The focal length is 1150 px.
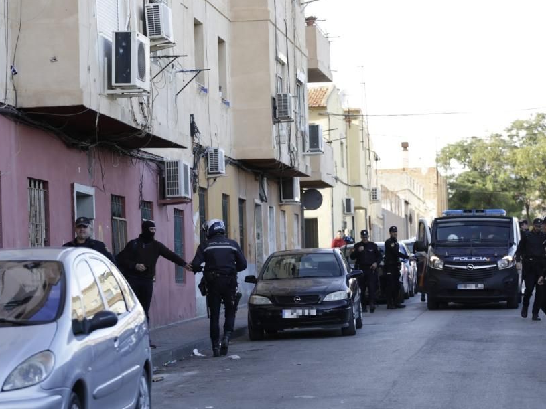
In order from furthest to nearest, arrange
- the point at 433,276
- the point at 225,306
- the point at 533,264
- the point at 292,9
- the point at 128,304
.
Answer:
the point at 292,9, the point at 433,276, the point at 533,264, the point at 225,306, the point at 128,304

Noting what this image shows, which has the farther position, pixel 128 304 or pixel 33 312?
pixel 128 304

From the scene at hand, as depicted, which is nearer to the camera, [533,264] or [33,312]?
[33,312]

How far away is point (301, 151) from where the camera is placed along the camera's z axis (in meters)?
32.0

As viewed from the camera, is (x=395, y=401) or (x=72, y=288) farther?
(x=395, y=401)

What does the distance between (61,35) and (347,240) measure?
19098 millimetres

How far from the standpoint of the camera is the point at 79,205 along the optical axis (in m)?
18.0

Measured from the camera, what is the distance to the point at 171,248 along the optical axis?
2288 centimetres

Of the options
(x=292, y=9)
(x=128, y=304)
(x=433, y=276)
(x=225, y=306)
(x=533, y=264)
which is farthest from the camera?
(x=292, y=9)

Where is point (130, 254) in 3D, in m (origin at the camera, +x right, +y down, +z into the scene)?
(-1.97, 0.69, 15.90)

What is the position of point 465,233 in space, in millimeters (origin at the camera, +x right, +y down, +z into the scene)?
(4437, 663, 26410)

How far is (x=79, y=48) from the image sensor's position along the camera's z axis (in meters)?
15.1

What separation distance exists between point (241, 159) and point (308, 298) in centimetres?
996

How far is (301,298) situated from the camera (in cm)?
1828

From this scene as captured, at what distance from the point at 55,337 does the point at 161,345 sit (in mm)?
9796

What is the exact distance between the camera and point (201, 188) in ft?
82.4

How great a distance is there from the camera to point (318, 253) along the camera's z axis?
20.0 m

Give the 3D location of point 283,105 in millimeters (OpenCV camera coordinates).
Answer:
(245, -2415, 27979)

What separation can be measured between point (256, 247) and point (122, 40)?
14.9 metres

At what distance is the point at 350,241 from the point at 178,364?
719 inches

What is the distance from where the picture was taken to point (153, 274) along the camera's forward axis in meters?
15.9

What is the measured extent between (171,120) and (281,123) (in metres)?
8.92

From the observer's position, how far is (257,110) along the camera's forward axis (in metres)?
27.7
